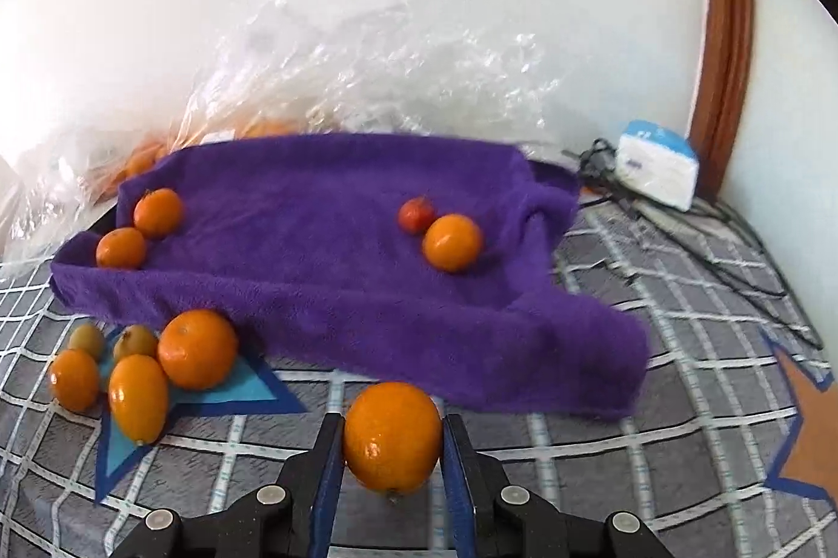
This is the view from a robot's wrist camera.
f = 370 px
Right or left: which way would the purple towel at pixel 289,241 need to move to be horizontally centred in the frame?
Right.
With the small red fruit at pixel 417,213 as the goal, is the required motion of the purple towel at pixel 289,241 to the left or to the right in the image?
Right.
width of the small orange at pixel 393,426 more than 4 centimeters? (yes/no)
No.
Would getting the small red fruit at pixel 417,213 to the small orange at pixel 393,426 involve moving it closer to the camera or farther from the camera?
Closer.
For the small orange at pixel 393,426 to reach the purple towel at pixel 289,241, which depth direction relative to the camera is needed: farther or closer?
Farther.
